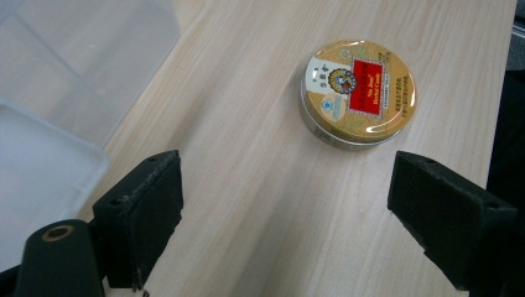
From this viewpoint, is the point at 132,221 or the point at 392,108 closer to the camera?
the point at 132,221

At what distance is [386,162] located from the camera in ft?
0.574

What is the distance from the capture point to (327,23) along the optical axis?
8.25 inches

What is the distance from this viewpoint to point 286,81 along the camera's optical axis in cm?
19.0

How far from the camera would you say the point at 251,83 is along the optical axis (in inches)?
7.39

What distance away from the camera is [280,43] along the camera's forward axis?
20.0 cm

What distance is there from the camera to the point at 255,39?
200mm

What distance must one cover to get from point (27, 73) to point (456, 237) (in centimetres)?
24.7

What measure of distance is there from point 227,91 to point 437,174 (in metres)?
0.140

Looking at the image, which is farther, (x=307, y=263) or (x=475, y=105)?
(x=475, y=105)

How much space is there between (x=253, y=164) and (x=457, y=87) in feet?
0.533

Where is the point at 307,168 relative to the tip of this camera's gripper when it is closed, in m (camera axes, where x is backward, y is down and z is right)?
(-0.057, 0.005, 0.019)

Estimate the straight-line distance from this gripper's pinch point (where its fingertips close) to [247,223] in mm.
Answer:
60

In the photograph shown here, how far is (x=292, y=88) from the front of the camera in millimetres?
188

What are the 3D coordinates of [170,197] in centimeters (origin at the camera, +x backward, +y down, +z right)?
(-8.4, 1.5, -2.9)

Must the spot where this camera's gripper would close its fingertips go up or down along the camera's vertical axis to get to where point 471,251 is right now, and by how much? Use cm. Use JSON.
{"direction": "down", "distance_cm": 1.8}

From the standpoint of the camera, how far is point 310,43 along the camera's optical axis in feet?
0.662

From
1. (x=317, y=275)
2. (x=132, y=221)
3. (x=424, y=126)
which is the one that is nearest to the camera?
(x=132, y=221)

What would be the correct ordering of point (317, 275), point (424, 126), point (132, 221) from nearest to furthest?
point (132, 221) → point (317, 275) → point (424, 126)

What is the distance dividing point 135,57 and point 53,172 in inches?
4.58

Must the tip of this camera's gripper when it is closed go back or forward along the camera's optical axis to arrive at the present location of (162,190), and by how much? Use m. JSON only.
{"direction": "back", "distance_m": 0.034}

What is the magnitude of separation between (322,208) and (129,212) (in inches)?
4.81

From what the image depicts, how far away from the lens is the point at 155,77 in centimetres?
18.5

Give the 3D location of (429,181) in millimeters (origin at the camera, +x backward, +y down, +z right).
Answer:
(-78, 10, 49)

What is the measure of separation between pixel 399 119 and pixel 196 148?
0.124 metres

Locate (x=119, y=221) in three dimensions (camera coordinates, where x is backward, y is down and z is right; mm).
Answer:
(-62, 17, -33)

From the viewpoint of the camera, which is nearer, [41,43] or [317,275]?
[317,275]
